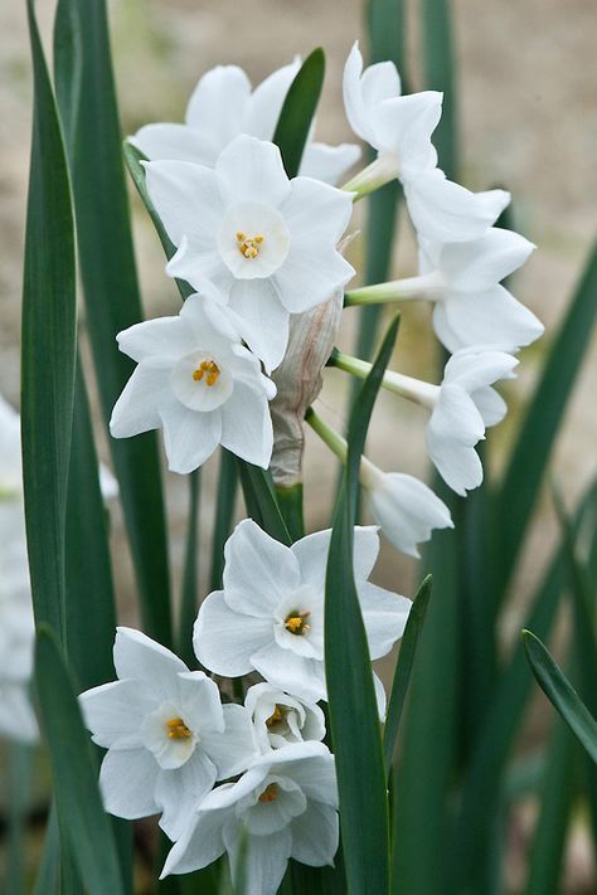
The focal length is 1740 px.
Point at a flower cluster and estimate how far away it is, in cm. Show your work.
Location: (304, 286)
Endpoints: (213, 71), (428, 535)
Size in pixels = √((428 - 213)² + (535 - 71)²) = 511 px
Real size ≈ 9.4 cm
Distance = focal length × real size / size in pixels = 1740 × 9.4 / 511 = 32.0 cm
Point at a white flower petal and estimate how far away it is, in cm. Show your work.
Location: (450, 208)
Endpoints: (406, 198), (498, 217)
Size in pixels = √((498 - 406)² + (217 - 198)²) = 94 px
Real size ≈ 1.7 cm
Distance = focal length × real size / size in pixels = 1740 × 1.7 / 94 = 31.5 cm
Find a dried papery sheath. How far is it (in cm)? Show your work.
Location: (300, 385)
Endpoints: (277, 484), (338, 292)
Size in pixels = √((338 - 277)² + (484 - 292)²) = 201 px
Real size ≈ 3.7 cm
Distance = focal length × real size / size in pixels = 1740 × 3.7 / 201 = 32.0 cm
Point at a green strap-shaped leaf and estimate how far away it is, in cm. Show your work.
Location: (403, 669)
Endpoints: (386, 767), (428, 575)
Size in pixels = √((428 - 386)² + (767 - 575)²) = 197 px
Real size ≈ 3.5 cm
Distance = focal length × real size / size in pixels = 1740 × 3.5 / 197 = 30.9 cm
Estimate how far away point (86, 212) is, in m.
0.391
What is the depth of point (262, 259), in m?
0.308
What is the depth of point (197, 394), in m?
0.312
